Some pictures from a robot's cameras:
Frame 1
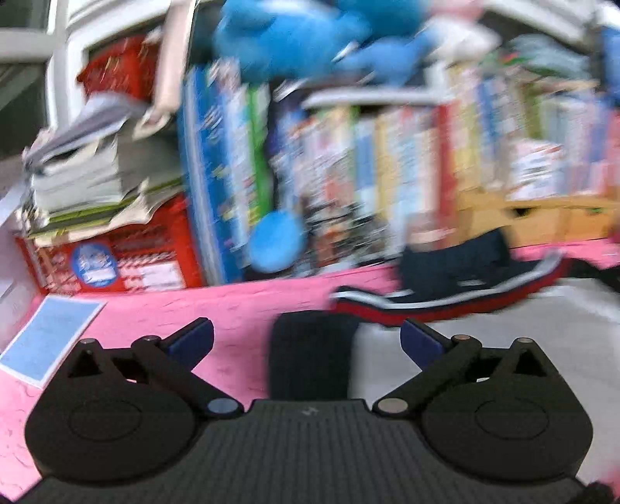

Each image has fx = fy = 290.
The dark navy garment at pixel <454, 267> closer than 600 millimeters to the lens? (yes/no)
Yes

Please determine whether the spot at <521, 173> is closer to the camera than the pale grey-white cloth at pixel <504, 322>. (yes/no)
No

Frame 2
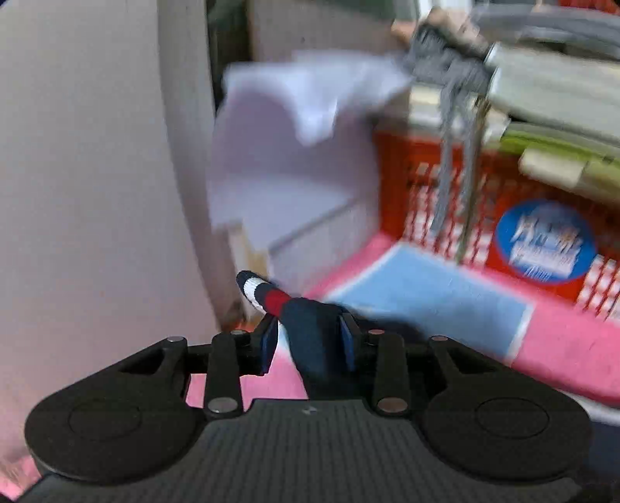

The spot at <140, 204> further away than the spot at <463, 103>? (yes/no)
No

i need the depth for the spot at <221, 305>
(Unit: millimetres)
219 millimeters

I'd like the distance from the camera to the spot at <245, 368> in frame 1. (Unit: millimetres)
255 millimeters

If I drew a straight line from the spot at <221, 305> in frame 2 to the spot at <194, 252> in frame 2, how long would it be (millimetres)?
51 millimeters

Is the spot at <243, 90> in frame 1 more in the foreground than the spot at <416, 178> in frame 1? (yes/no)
Yes

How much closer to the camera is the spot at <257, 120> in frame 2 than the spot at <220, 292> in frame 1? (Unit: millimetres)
172 millimeters

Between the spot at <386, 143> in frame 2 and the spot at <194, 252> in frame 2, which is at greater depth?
The spot at <386, 143> in frame 2

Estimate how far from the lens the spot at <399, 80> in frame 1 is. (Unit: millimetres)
338 millimeters

